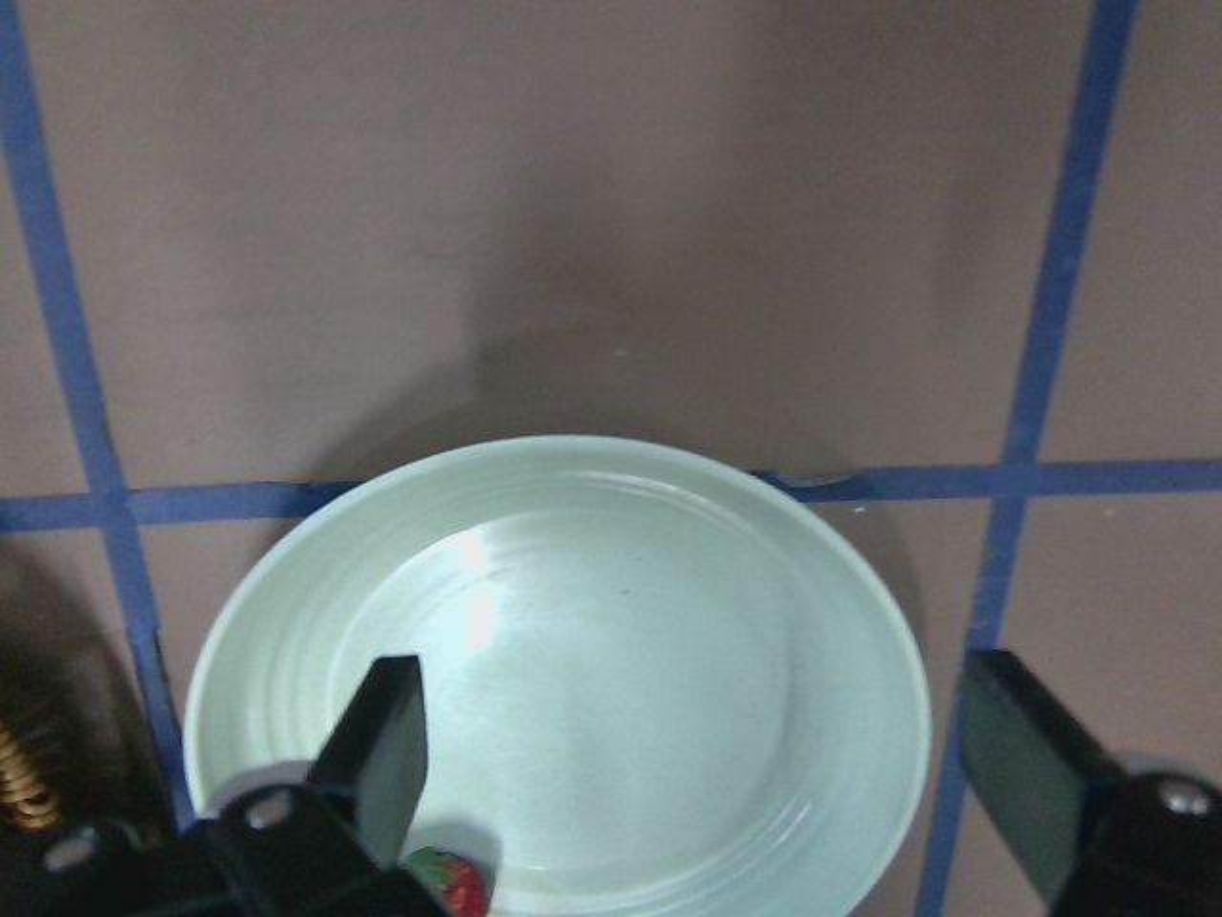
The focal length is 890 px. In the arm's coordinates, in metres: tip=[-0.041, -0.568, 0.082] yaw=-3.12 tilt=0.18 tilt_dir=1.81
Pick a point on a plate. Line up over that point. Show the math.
Plate: pixel (676, 696)
Going straight down, the gripper lands at: (666, 510)
Gap right in the picture ≈ 0.003 m
Gap up in the picture ≈ -0.063 m
Picture right, in the arm's axes = (cos(yaw), sin(yaw)) = (cos(-3.12), sin(-3.12)) = (-1.000, -0.022)
Picture up, in the arm's axes = (-sin(yaw), cos(yaw)) = (0.022, -1.000)
Move = gap right × picture right + gap up × picture up = 0.003 × (-1.000, -0.022) + (-0.063) × (0.022, -1.000) = (-0.004, 0.063) m
Target = tip + move = (-0.041, -0.568) + (-0.004, 0.063) = (-0.045, -0.505) m
Distance to move = √((-0.004)² + 0.063²) = 0.063 m
Lined up already (within 0.02 m)? 0.063 ≥ 0.02, so no
